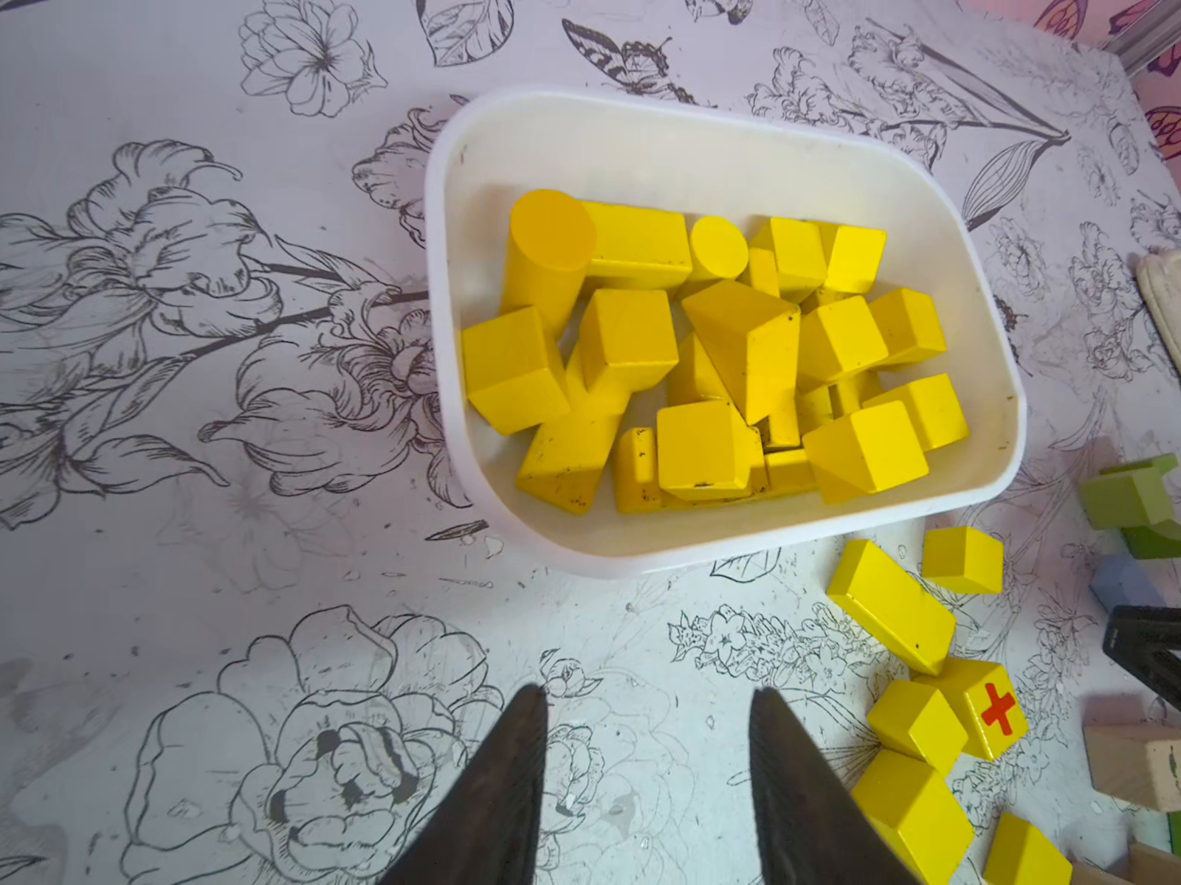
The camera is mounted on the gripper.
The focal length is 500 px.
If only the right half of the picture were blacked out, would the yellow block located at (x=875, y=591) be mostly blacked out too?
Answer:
yes
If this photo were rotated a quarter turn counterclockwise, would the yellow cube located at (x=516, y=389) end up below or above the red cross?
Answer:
below
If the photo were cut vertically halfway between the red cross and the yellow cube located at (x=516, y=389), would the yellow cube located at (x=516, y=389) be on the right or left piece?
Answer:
left
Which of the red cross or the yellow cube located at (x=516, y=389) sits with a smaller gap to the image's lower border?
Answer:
the red cross
